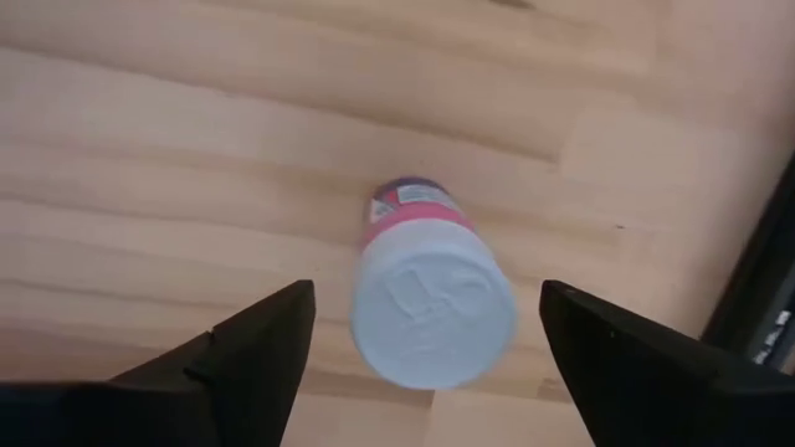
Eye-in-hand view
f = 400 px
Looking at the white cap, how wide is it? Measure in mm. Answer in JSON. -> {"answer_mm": 39}
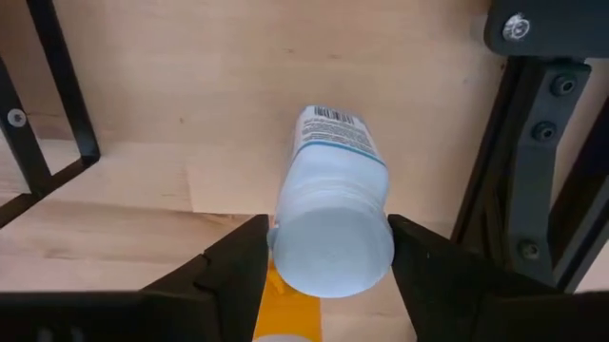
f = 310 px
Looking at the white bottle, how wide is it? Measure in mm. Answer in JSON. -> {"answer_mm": 38}
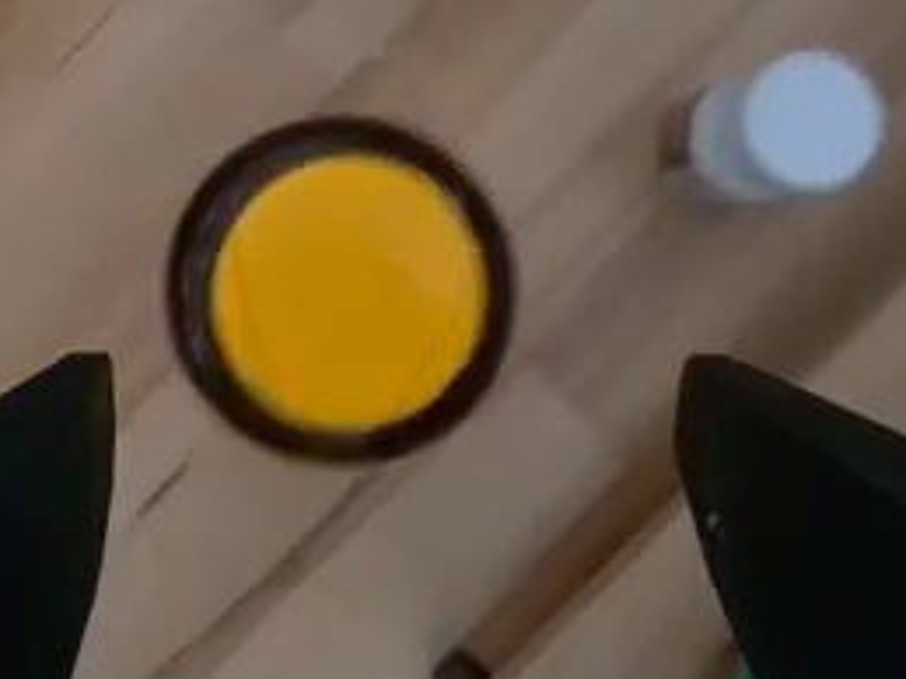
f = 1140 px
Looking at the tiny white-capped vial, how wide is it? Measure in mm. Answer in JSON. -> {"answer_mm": 33}
